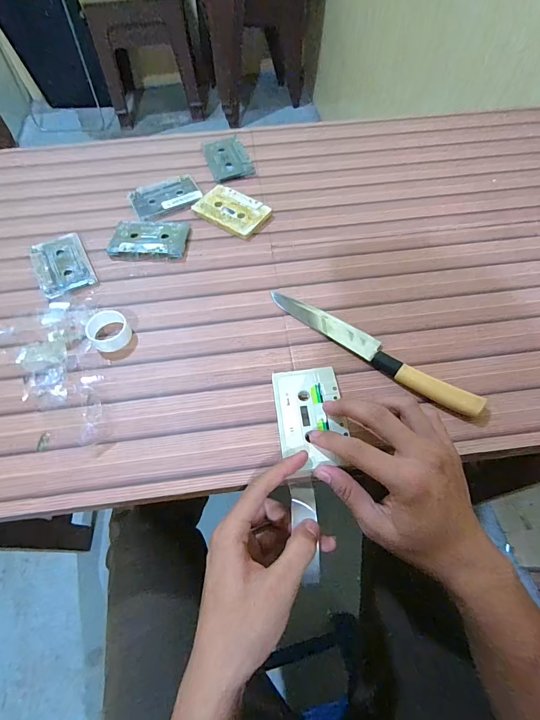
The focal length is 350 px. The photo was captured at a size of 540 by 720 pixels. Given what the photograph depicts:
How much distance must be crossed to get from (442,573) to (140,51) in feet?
8.470

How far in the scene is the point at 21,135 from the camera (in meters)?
1.908

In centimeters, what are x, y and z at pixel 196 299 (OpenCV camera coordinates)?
(-8.9, -7.2, 41.6)

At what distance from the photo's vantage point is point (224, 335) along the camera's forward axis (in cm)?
39.1

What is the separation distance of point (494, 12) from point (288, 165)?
0.664 metres

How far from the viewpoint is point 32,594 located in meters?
0.890

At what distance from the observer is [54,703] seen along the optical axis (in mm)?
797

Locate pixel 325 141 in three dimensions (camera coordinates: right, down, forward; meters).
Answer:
(0.096, -0.376, 0.595)

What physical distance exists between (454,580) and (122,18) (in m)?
2.574

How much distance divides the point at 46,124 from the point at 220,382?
94.52 inches

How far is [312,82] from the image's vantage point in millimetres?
2123

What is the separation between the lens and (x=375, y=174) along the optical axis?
0.534 meters

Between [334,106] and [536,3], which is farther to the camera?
[334,106]

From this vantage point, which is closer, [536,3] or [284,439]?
[284,439]

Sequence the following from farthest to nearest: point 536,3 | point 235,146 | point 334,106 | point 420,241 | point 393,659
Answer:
point 334,106 > point 536,3 > point 235,146 > point 420,241 > point 393,659

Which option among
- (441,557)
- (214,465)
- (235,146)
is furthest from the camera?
(235,146)

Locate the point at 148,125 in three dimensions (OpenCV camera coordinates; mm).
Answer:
(-708, -1365, 2014)

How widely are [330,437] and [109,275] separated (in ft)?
1.126

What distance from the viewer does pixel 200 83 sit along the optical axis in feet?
6.567

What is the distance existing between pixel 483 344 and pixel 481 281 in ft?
0.308

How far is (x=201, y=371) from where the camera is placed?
1.210 feet

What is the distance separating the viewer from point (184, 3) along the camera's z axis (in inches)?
68.98
